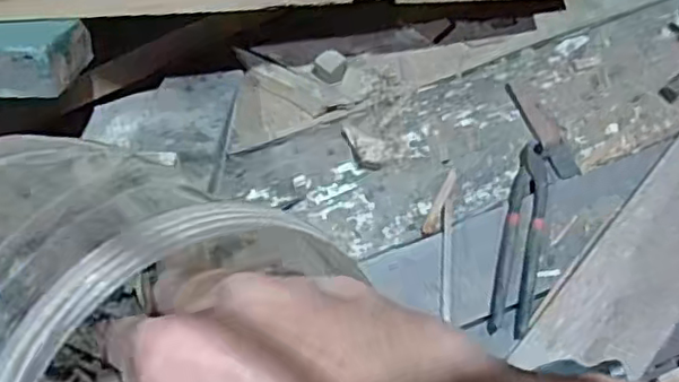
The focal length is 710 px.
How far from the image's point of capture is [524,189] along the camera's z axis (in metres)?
0.790

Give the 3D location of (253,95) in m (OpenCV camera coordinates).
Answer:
(-0.103, -0.115, 0.857)

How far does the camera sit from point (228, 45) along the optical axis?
88.6 cm

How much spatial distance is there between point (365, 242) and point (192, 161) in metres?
0.204

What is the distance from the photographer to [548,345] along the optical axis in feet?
2.341

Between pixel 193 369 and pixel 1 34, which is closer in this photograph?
pixel 193 369

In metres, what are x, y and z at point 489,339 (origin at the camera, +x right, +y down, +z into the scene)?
(0.152, 0.150, 0.723)

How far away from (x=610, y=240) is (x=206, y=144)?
1.449 ft

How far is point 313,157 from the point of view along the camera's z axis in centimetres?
82.5

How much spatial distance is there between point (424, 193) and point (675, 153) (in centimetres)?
28.9

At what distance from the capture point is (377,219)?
79.0 centimetres

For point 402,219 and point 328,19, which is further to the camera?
point 328,19

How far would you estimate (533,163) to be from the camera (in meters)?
0.807

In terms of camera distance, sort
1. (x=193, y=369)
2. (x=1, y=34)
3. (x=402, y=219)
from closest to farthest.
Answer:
(x=193, y=369), (x=1, y=34), (x=402, y=219)

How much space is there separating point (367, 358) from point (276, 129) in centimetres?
71.7

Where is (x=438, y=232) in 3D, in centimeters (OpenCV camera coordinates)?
(10.8, 4.5, 77.5)

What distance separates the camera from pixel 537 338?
71.8 cm

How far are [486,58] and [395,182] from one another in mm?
215

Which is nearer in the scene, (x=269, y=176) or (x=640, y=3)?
(x=269, y=176)

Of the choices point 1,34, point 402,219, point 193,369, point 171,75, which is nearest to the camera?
point 193,369

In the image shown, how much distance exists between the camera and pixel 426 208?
790 mm

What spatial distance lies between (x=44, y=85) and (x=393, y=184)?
1.236 ft

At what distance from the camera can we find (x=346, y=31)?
35.30 inches
